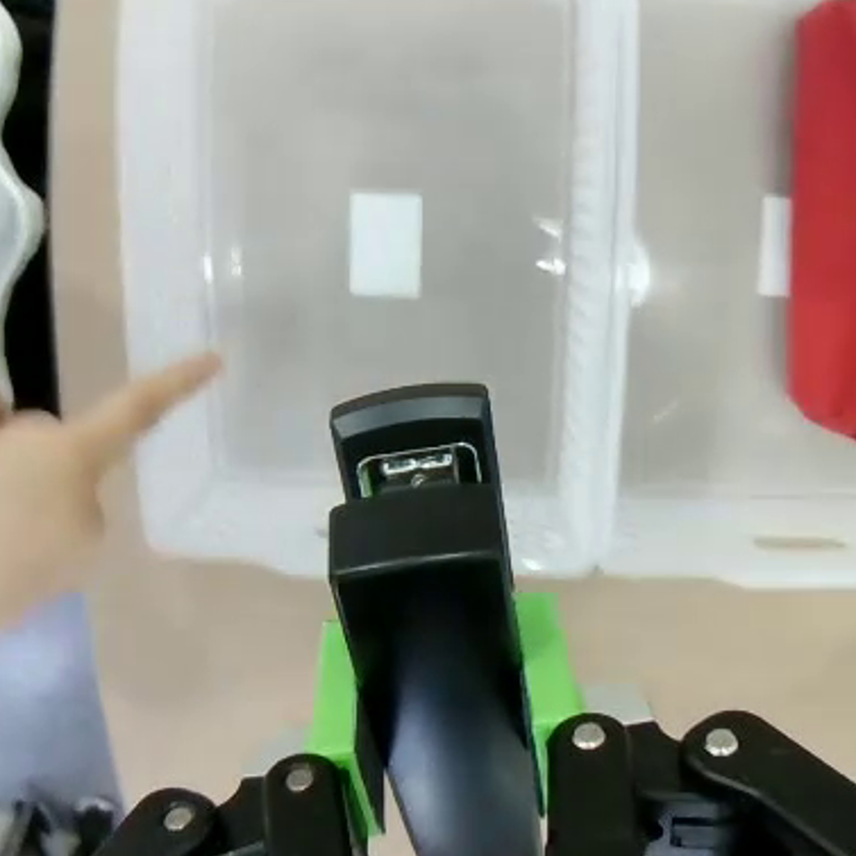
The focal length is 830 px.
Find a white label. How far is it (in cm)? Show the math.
Position in the image: (384, 216)
Endpoints: (385, 194), (385, 296)
Apparent size = 296 - 194 = 102 px
Actual size ≈ 5.2 cm
Distance from the camera = focal length × actual size / apparent size = 830 × 5.2 / 102 = 42.3 cm
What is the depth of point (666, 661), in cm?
46.1
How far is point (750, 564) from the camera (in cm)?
36.3
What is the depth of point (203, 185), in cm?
40.3
